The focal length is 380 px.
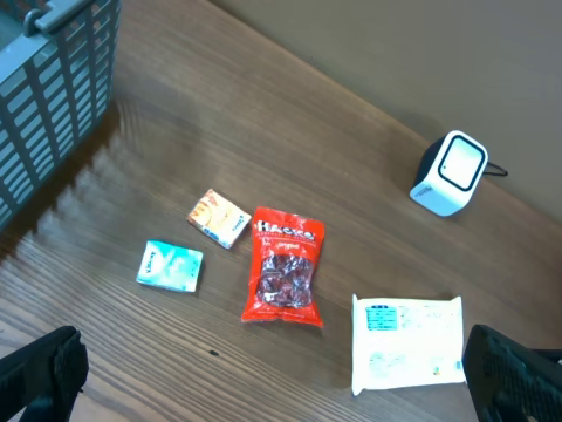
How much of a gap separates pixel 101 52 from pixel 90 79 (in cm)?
3.1

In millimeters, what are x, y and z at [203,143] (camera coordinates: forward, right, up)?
(581, -120, 103)

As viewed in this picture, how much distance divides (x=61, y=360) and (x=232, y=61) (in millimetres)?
637

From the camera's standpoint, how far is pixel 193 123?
58.6 centimetres

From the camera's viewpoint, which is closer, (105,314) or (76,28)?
(76,28)

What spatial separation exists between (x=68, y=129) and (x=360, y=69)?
490 mm

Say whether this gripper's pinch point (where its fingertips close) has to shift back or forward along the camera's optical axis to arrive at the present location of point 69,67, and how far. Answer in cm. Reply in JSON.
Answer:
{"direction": "forward", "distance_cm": 23.5}

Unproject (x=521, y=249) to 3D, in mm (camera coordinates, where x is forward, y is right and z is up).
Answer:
(728, 460, -73)

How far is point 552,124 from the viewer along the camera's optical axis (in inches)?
24.52

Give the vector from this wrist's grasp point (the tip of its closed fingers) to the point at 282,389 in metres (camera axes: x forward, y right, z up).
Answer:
(0.408, 0.004, -0.203)

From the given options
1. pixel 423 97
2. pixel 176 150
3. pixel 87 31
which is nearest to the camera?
pixel 87 31

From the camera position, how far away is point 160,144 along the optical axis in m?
0.56

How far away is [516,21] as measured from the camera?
20.49 inches

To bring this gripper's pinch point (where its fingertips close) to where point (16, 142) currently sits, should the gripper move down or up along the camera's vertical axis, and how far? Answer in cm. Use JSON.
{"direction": "up", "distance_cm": 9.5}

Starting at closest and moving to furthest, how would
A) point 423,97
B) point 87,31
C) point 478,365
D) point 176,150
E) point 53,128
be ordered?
point 478,365, point 87,31, point 53,128, point 176,150, point 423,97

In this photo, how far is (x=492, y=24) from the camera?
53.5cm

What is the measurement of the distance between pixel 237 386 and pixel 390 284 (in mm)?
284

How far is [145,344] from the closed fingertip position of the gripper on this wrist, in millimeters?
427

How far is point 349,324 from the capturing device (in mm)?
565

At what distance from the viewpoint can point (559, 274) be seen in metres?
0.74

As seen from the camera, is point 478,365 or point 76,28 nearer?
point 478,365

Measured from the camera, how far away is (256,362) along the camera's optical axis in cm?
50.3

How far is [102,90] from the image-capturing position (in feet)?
1.50

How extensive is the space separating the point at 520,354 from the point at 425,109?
2.278 ft

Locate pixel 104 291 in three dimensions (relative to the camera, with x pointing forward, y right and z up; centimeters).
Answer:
(47.0, -22.1, -10.0)

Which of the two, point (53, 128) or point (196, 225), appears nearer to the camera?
point (53, 128)

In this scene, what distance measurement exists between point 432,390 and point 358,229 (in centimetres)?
26.8
